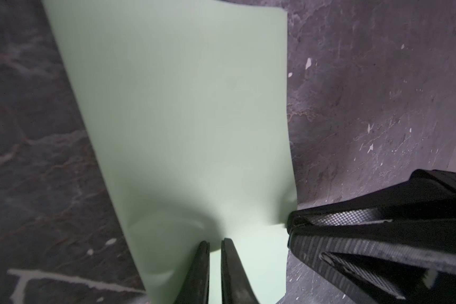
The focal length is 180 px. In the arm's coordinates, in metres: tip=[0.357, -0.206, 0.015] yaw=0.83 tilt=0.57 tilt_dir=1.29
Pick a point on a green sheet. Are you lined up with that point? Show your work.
Green sheet: at (176, 68)
Spot straight below the gripper: (211, 250)
Error right in the picture ≈ -0.015 m
Error up in the picture ≈ 0.084 m
Picture right, in the arm's axes = (cos(yaw), sin(yaw)) = (cos(0.83), sin(0.83)) = (0.675, 0.738)
Picture up, in the arm's axes = (-sin(yaw), cos(yaw)) = (-0.738, 0.675)
Move = error right * picture right + error up * picture up = -0.015 * (0.675, 0.738) + 0.084 * (-0.738, 0.675) = (-0.072, 0.046) m
New position = tip + move = (0.357, -0.206) + (-0.072, 0.046) = (0.285, -0.160) m
Length of the move = sqrt((-0.072)^2 + 0.046^2) = 0.085 m
Lined up (within 0.02 m)? 0.085 >= 0.02, so no
